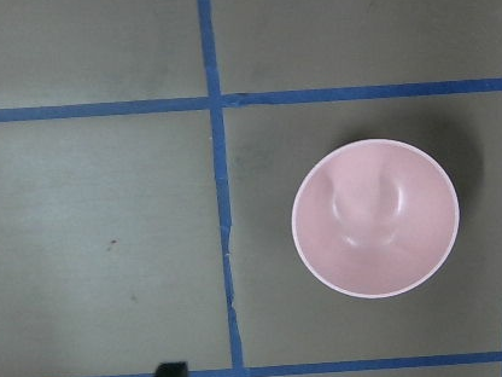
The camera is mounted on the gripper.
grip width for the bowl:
119 mm.
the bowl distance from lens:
448 mm.
